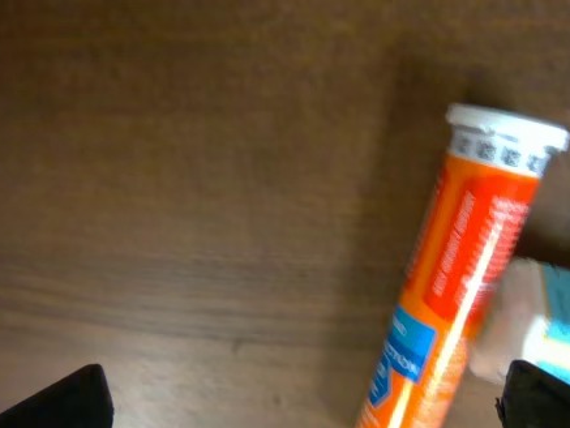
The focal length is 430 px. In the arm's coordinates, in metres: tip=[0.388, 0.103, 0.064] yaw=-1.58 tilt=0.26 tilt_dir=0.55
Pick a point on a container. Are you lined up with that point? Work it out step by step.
Container: pixel (505, 142)
Where the gripper would land: (334, 281)
Gap right in the picture ≈ 0.048 m
Gap up in the picture ≈ 0.053 m
Picture right, in the arm's axes = (cos(yaw), sin(yaw)) = (cos(-1.58), sin(-1.58)) = (-0.009, -1.000)
Picture up, in the arm's axes = (-sin(yaw), cos(yaw)) = (1.000, -0.009)
Move = gap right × picture right + gap up × picture up = 0.048 × (-0.009, -1.000) + 0.053 × (1.000, -0.009) = (0.053, -0.048) m
Target = tip + move = (0.388, 0.103) + (0.053, -0.048) = (0.441, 0.055) m
Length of the move = √(0.053² + (-0.048)²) = 0.072 m
Lined up (within 0.02 m)? 0.072 ≥ 0.02, so no
